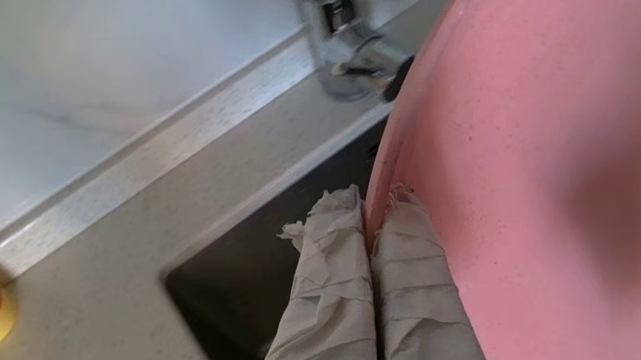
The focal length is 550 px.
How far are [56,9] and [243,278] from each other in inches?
10.58

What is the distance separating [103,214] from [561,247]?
47.2cm

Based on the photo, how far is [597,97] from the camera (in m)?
0.166

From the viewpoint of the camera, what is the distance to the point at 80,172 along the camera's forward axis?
1.667ft

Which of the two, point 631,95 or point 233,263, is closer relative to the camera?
point 631,95

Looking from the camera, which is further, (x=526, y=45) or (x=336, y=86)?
(x=336, y=86)

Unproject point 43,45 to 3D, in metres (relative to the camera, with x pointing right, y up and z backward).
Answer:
(-0.213, 0.103, -0.426)

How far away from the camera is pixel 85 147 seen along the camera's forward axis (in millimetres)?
498

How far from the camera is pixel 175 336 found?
453 millimetres

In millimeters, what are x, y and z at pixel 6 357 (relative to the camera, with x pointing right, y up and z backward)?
(-280, -157, -468)

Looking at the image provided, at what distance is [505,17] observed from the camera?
0.143 metres

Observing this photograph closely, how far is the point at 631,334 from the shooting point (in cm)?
19.1

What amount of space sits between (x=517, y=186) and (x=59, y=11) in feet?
1.254

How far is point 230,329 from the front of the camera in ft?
1.535

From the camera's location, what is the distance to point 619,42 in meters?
0.163

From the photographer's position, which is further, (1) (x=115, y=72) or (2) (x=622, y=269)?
(1) (x=115, y=72)

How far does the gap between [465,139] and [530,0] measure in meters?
0.037

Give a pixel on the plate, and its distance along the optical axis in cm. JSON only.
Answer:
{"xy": [610, 219], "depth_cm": 17.8}
